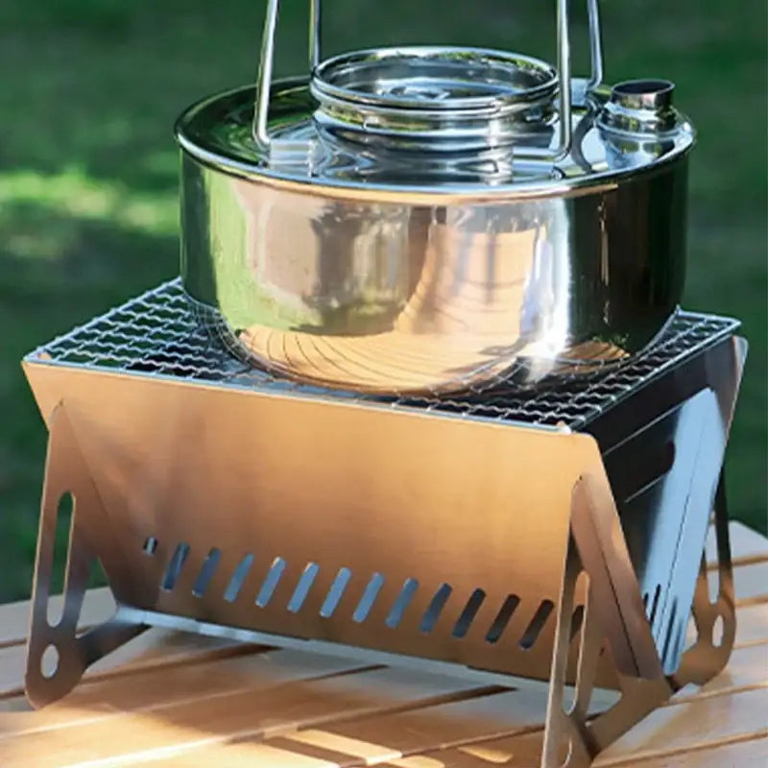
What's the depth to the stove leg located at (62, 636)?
It's about 76.6 cm away.

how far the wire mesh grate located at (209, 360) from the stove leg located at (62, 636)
Around 9.2 cm.

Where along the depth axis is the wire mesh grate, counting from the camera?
Maybe 75.4 cm.

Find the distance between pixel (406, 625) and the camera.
Somewhere near 75.1 cm.

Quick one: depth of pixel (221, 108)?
That's 75.1 cm.

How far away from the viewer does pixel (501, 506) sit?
Estimated at 71.2 cm.

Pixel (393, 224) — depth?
Estimated at 68.3 cm.

